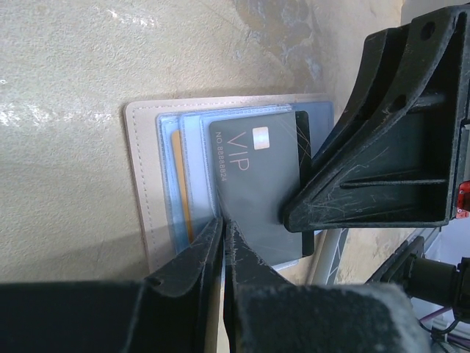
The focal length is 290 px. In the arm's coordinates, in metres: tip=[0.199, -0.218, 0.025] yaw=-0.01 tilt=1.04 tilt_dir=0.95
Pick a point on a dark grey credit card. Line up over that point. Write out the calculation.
Dark grey credit card: pixel (258, 151)
Going straight down, the gripper lands at: (205, 221)
Offset right in the image ≈ 0.016 m
Offset up in the image ≈ 0.039 m
Image right, in the arm's axes = (cos(yaw), sin(yaw)) = (cos(-0.01), sin(-0.01)) = (1.000, -0.010)
Image up, in the arm's axes = (-sin(yaw), cos(yaw)) = (0.010, 1.000)
Move = offset right * image right + offset up * image up = 0.016 * (1.000, -0.010) + 0.039 * (0.010, 1.000) = (0.016, 0.039) m
Goal = tip + move = (0.199, -0.218) + (0.016, 0.039) = (0.215, -0.179) m
Distance to move = sqrt(0.016^2 + 0.039^2) = 0.042 m
Lined up before the move (within 0.02 m)? 0.042 >= 0.02, so no
